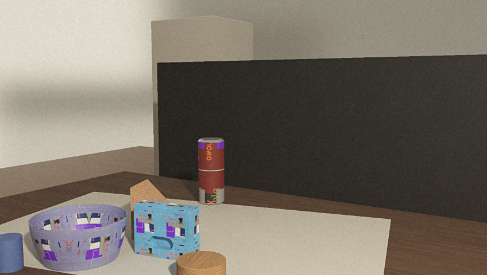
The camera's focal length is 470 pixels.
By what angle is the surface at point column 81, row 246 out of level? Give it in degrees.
78
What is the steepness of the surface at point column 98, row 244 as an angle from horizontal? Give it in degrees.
77
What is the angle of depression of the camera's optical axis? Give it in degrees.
7
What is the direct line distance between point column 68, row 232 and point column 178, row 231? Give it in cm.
14.4
